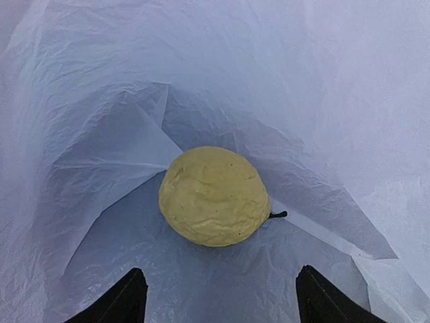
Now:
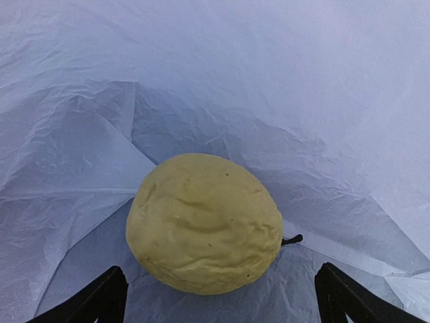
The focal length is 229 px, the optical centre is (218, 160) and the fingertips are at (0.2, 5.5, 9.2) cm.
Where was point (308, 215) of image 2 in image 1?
[293, 197]
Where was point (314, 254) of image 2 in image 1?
[295, 228]
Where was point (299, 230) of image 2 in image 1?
[285, 208]
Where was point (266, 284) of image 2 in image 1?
[255, 246]
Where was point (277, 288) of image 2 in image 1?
[264, 250]
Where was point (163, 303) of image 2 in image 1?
[177, 251]
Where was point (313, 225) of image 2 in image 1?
[296, 205]
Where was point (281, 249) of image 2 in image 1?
[269, 221]
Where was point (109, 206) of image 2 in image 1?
[140, 177]
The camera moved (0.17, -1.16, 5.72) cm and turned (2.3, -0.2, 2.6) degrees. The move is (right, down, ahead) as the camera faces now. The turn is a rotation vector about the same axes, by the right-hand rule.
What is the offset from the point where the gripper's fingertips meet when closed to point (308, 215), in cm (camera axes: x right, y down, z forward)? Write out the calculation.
Same point in image 1: (293, 197)
Lens distortion: too large to triangulate
Depth by eye ≈ 15.1 cm
Right of the camera ≈ 6.4 cm
Down from the camera ≈ 4.0 cm
From the fingertips = (right, down, depth) - fingertips = (6.4, 4.0, 15.1) - (0.2, 5.5, 9.2) = (6.2, -1.5, 5.9) cm
If I closed now, would that point be between the fingertips? no
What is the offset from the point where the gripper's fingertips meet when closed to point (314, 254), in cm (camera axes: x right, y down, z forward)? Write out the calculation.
Same point in image 1: (295, 228)
Lens distortion: too large to triangulate
Depth by eye ≈ 13.6 cm
Right of the camera ≈ 6.5 cm
Down from the camera ≈ 6.3 cm
From the fingertips = (right, down, depth) - fingertips = (6.5, 6.3, 13.6) - (0.2, 5.5, 9.2) = (6.3, 0.8, 4.4) cm
If I closed now, would that point be between the fingertips? no
